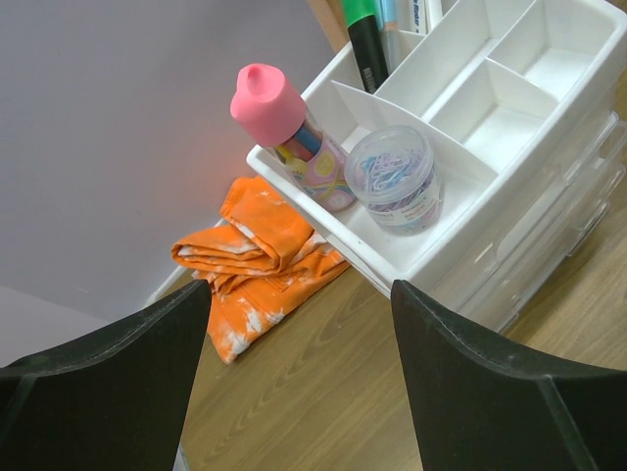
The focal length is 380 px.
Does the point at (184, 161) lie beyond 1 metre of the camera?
No
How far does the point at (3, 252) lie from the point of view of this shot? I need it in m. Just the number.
0.58
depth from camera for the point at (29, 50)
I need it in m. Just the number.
0.47
